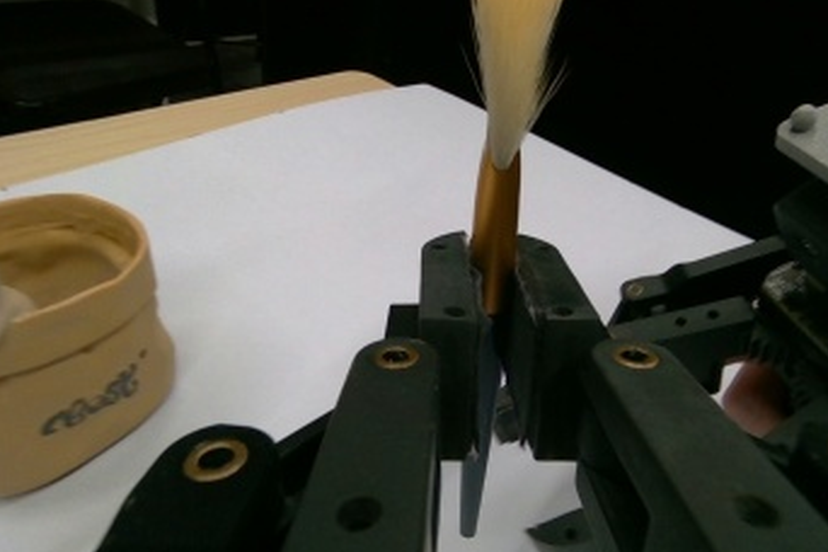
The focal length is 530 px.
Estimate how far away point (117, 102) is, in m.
0.949
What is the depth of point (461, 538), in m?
0.206
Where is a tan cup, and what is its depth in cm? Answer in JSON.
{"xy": [47, 352], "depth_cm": 16.0}
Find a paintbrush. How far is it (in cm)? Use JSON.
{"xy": [495, 216], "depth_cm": 9.4}
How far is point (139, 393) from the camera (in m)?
0.200
